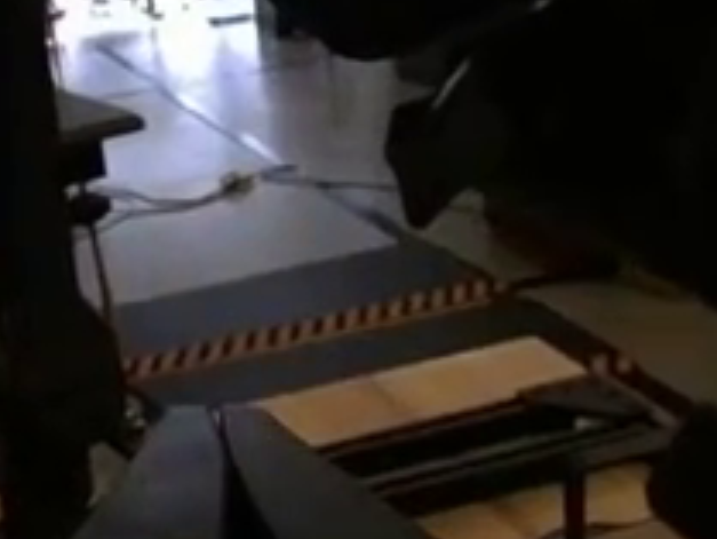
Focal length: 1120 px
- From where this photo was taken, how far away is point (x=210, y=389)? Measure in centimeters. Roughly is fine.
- Roughly 258cm.
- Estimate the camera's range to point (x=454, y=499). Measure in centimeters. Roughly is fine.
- Roughly 70cm.
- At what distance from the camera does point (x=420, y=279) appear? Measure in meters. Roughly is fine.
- Roughly 3.11m.
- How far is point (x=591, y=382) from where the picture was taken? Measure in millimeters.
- Roughly 820mm.
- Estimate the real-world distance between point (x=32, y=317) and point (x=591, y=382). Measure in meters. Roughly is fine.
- Roughly 0.43m.
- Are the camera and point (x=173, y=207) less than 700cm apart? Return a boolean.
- True
